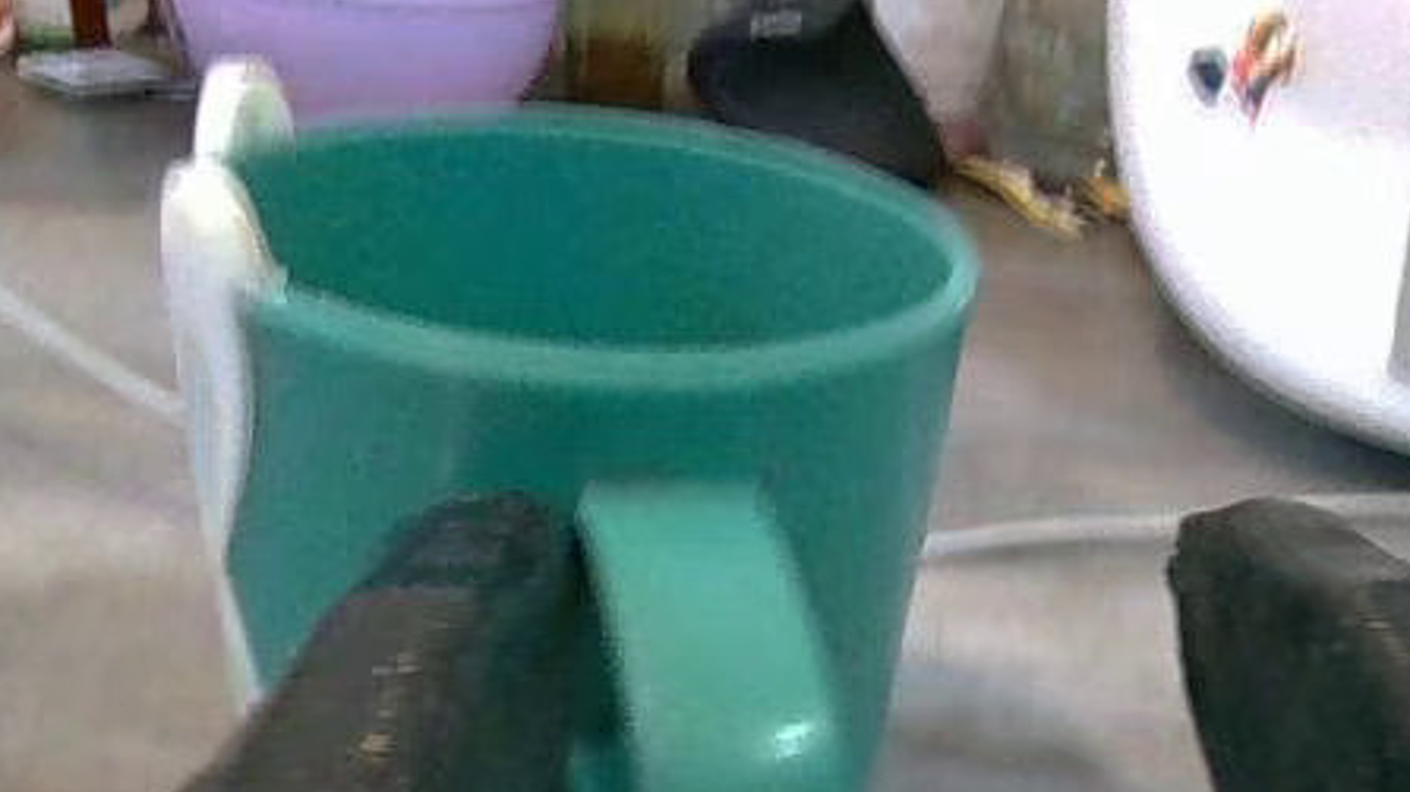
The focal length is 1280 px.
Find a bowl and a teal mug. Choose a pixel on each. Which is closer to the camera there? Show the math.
Bowl: at (380, 23), depth ≈ 40.4 cm
Teal mug: at (667, 370), depth ≈ 10.0 cm
Depths: 10.0 < 40.4
Closer to the camera: teal mug
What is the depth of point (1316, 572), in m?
0.081
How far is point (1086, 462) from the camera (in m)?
0.306
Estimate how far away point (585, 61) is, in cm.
53.1
